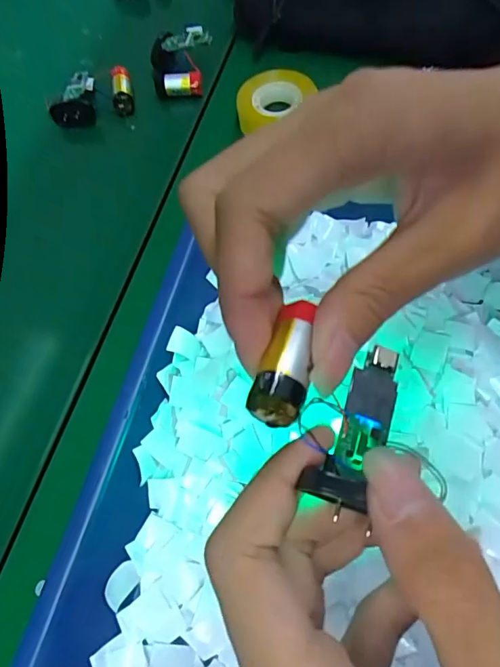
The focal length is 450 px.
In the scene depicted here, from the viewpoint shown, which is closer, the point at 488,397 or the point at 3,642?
the point at 488,397

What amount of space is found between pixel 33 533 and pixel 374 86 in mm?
815

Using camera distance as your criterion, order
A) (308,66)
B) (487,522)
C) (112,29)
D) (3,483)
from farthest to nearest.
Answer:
(3,483) → (112,29) → (308,66) → (487,522)

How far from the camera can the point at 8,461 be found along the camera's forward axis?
767mm

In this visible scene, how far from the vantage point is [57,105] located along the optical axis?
1.119ft

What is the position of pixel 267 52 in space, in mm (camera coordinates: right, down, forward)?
(15, -234, 375)

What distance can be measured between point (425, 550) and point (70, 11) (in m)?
0.493

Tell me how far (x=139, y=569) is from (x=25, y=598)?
60.7 centimetres

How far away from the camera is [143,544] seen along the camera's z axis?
0.694ft

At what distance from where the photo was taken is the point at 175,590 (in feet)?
0.684

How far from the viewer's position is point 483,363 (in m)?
0.230

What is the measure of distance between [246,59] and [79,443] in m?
0.658

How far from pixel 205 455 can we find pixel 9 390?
67.9cm

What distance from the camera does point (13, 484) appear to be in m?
0.764

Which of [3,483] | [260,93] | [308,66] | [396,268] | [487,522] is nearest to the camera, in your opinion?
[396,268]

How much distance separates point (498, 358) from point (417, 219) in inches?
5.44

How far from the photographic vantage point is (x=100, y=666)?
0.195 meters

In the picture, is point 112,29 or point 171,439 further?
point 112,29

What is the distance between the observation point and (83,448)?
0.792m

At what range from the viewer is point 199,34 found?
0.346 meters

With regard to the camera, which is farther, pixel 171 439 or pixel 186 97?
pixel 186 97

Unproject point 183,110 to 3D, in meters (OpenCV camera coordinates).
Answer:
(-0.055, -0.184, 0.371)

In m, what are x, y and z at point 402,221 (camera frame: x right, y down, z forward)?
(0.045, -0.033, 0.134)
